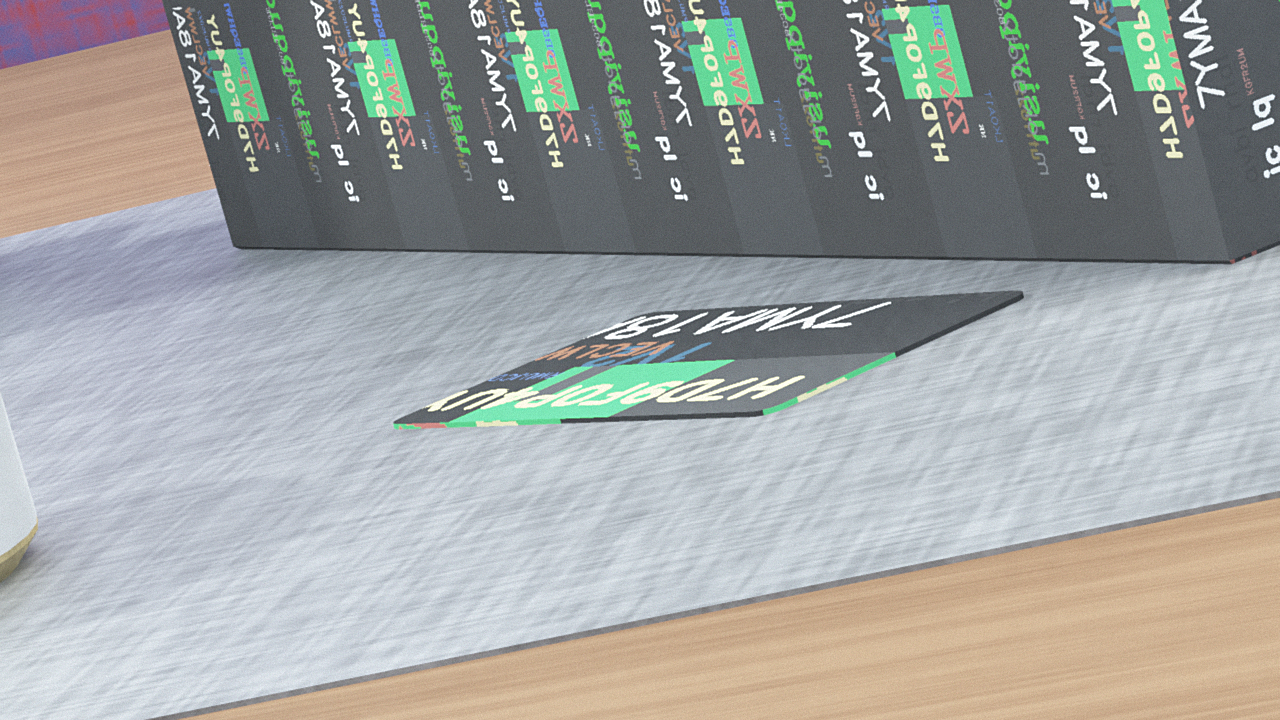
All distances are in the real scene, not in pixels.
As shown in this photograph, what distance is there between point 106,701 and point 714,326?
161 mm

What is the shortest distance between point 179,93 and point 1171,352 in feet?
2.135

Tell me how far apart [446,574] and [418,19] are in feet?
0.831

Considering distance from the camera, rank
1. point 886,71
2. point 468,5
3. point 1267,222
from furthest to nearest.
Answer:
point 468,5, point 886,71, point 1267,222

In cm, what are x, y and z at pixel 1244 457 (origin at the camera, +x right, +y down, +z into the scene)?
(7.1, 1.1, 59.8)

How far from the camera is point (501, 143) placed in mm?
878

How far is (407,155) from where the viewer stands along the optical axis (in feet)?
2.985

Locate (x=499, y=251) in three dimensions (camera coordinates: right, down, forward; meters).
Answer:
(-0.025, -0.019, 0.893)

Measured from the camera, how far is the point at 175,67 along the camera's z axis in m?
1.349

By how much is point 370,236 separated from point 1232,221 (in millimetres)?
259

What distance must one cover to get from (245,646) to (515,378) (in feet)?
0.438

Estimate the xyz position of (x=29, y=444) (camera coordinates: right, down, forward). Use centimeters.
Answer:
(-10.0, 1.4, 83.2)

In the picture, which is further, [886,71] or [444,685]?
[886,71]

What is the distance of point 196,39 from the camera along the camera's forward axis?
0.968m

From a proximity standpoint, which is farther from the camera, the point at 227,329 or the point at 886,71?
the point at 227,329

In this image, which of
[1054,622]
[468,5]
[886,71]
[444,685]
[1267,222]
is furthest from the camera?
[468,5]

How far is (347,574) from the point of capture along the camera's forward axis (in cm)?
66.8

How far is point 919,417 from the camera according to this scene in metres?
0.668

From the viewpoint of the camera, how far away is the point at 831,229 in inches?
31.34

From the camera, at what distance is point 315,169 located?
3.093 feet

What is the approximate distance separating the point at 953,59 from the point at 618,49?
96 millimetres

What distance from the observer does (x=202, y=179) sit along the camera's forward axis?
1.108 metres
